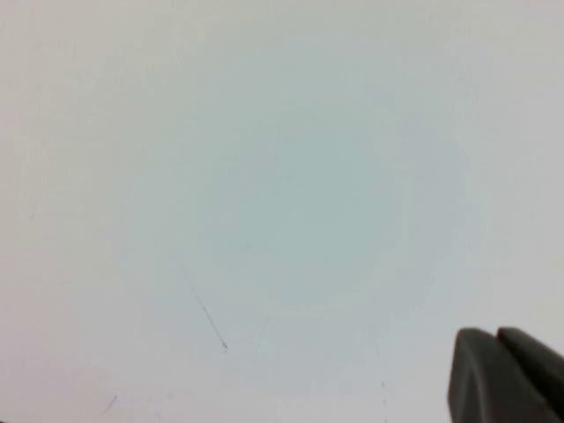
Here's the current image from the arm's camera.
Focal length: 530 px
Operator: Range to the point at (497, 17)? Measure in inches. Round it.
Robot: about 14 inches
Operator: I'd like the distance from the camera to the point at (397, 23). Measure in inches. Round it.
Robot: about 14 inches
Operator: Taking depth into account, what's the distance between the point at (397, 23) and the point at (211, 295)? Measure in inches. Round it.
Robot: about 9 inches
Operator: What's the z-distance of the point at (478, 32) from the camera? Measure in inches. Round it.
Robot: about 14 inches
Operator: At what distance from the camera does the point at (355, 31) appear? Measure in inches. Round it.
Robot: about 14 inches
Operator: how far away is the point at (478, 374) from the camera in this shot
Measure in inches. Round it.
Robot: about 4 inches
